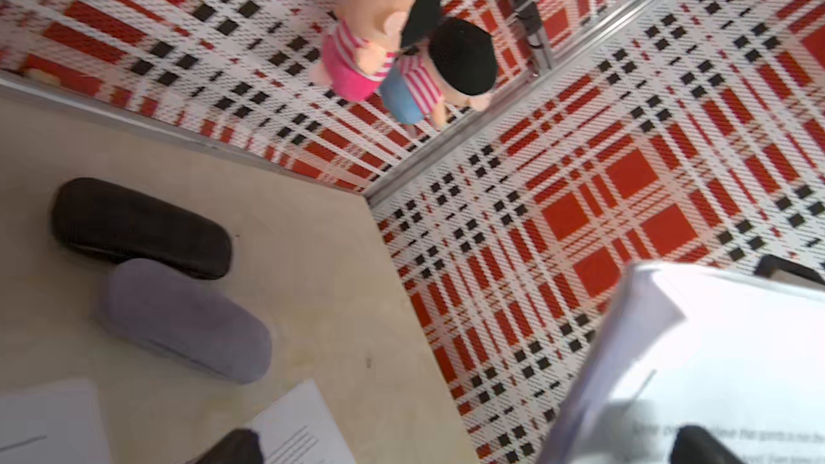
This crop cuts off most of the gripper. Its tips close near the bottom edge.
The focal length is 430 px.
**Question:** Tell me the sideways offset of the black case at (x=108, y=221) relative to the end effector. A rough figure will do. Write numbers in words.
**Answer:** Three hundred one millimetres left

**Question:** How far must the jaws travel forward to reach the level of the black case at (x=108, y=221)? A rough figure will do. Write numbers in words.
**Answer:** Two hundred fifty-eight millimetres

